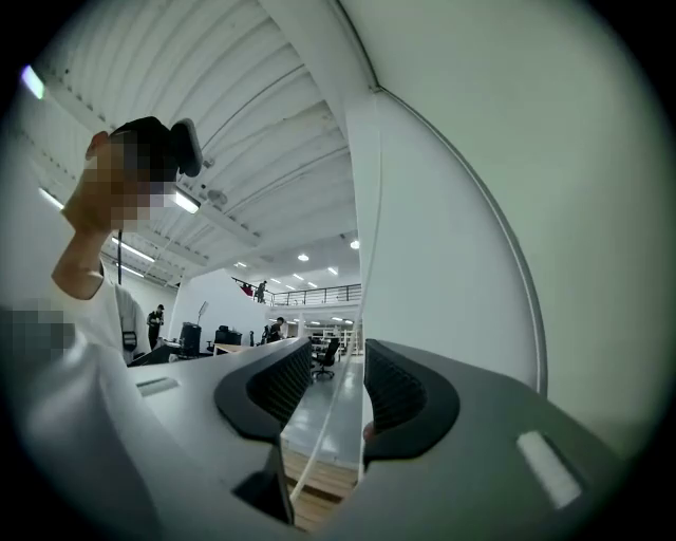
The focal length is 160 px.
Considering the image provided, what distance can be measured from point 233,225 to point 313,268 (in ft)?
8.928

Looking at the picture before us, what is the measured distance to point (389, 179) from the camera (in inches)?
11.50

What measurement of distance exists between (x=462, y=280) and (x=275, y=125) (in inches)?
58.88

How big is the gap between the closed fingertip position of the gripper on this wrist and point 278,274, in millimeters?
4887

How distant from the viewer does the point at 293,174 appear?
1405 mm

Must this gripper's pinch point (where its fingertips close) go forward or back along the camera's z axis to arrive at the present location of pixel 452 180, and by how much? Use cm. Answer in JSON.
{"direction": "forward", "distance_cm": 12.4}

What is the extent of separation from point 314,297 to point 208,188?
429.9 cm

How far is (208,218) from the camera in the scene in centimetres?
164.3

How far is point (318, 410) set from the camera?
1984 millimetres

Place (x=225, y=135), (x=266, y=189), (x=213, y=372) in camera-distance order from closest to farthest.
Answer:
1. (x=213, y=372)
2. (x=225, y=135)
3. (x=266, y=189)

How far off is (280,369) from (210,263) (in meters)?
3.805

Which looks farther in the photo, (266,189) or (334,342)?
(334,342)

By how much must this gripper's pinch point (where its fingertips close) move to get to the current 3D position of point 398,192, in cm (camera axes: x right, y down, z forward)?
(12.4, -18.8, 16.7)

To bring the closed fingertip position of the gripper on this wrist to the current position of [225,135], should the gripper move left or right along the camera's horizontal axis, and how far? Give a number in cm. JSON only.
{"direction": "left", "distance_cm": 92.6}

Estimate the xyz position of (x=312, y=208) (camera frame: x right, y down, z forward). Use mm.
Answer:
(-292, -675, 1850)

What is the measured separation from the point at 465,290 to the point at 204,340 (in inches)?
219.11

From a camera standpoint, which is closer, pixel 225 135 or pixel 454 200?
pixel 454 200

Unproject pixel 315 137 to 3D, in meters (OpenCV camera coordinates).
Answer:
(-0.171, -1.031, 1.088)

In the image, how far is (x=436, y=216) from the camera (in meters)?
0.230

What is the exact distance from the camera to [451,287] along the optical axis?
196 mm

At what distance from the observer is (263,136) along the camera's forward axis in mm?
1032

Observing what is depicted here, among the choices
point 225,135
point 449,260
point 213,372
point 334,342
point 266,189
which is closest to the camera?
point 213,372

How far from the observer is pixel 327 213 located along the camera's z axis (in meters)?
1.884

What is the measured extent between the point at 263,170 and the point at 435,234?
1.658m

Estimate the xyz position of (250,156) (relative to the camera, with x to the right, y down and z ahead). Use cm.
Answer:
(-78.1, -98.5, 118.8)

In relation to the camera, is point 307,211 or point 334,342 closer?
point 307,211

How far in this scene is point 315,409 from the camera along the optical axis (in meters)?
2.015
